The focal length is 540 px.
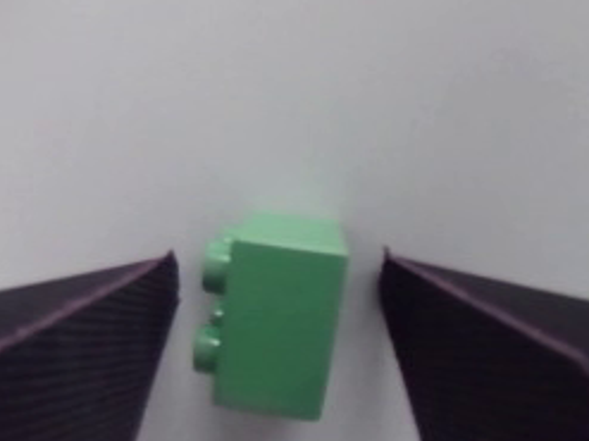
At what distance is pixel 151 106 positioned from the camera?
0.11 m

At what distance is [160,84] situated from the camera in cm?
11.3

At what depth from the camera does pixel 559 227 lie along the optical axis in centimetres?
11.6

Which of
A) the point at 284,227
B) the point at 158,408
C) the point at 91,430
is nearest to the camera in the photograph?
the point at 91,430

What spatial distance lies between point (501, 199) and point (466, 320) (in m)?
0.05

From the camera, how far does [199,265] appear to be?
0.12 metres

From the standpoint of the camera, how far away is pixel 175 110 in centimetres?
11.4

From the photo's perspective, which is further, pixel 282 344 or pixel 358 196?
pixel 358 196

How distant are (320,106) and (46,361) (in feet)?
0.25

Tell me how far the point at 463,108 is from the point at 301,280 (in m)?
0.06

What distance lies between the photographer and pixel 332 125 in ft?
0.37

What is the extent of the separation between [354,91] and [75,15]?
0.219ft

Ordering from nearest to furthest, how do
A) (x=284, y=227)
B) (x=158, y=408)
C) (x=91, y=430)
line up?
(x=91, y=430) → (x=284, y=227) → (x=158, y=408)

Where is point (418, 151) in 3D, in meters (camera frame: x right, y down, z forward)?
(0.027, -0.014, 0.114)

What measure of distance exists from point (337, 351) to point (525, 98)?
7.1 centimetres

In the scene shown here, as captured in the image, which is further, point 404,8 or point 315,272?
point 404,8

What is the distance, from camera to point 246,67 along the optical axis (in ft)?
0.37

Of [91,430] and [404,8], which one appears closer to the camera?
[91,430]

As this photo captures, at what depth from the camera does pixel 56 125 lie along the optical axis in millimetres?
115

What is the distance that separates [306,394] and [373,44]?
0.237 feet

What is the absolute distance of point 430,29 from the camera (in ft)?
0.36

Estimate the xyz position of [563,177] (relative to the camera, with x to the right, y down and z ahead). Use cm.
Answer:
(6.2, -0.8, 11.4)

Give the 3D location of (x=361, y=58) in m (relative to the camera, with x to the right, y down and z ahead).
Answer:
(0.014, -0.034, 0.111)
